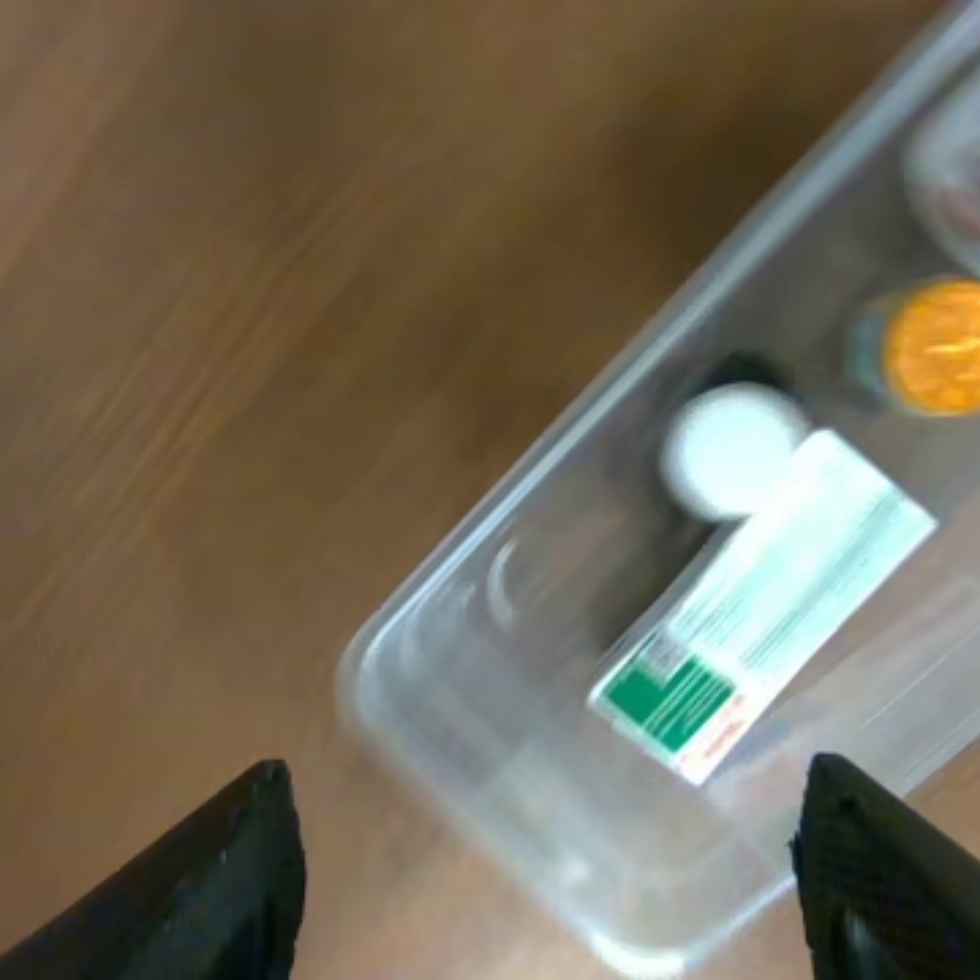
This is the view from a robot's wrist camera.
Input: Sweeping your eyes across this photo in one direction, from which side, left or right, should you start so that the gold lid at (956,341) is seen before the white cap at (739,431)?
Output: right
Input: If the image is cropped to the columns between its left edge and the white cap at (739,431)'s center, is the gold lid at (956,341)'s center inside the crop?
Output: no
